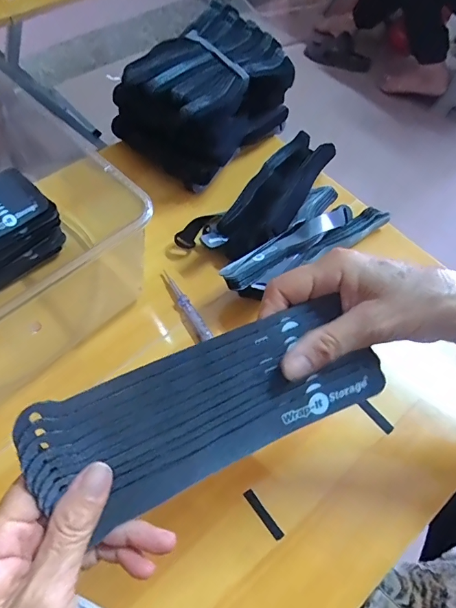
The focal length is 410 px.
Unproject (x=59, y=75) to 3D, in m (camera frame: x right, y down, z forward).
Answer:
(-0.658, -0.891, 1.601)

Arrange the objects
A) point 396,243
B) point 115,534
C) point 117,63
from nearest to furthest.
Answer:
point 115,534
point 396,243
point 117,63

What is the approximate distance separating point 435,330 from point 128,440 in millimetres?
185

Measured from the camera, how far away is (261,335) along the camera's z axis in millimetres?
246

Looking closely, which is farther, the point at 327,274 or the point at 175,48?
the point at 175,48

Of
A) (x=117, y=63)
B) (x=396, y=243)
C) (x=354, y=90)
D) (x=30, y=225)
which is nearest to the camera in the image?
(x=30, y=225)

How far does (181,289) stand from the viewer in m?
0.496

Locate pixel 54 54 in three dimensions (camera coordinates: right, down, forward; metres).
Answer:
(-0.657, -0.946, 1.555)

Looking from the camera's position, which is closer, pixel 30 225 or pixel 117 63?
pixel 30 225

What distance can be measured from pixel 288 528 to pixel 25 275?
1.303 feet

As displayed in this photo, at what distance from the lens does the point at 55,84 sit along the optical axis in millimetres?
1606

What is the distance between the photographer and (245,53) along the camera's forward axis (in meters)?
0.559

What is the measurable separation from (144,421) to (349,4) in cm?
256.6

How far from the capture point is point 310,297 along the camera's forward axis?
255mm

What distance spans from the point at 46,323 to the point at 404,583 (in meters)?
0.423

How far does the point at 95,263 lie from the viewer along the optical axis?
49.2cm

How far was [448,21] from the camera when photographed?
4.154ft

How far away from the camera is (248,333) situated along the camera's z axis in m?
0.245

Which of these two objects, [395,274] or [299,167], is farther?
[299,167]

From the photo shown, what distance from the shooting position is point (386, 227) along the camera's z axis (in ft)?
1.723

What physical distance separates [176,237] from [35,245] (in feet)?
0.535

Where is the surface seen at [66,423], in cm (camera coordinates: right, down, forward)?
(-8.2, 6.1, 20.8)

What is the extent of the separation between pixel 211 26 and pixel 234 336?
51.9cm
